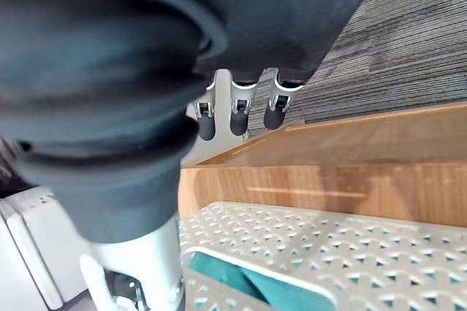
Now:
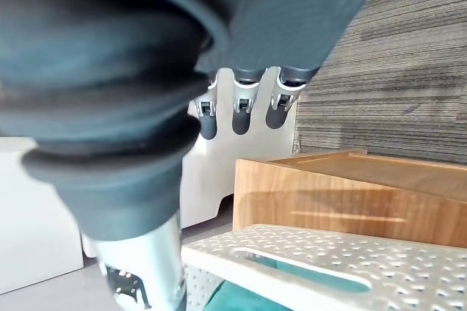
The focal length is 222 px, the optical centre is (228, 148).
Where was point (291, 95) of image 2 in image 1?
on the gripper
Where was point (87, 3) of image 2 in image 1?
on the gripper
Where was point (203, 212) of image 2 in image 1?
hidden
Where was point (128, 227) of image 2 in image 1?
on the gripper
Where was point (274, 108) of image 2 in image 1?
on the gripper
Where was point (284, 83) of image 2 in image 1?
on the gripper
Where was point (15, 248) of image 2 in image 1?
out of view
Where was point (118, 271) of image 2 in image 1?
on the gripper
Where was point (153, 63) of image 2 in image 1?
on the gripper
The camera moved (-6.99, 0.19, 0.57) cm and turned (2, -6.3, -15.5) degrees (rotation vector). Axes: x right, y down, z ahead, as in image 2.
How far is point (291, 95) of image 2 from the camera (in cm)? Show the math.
Match in image 1: it moves with the camera, so can't triangulate
Estimated depth ≈ 14.4 cm
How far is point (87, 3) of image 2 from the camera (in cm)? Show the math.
Match in image 1: it moves with the camera, so can't triangulate
Estimated depth ≈ 3.5 cm
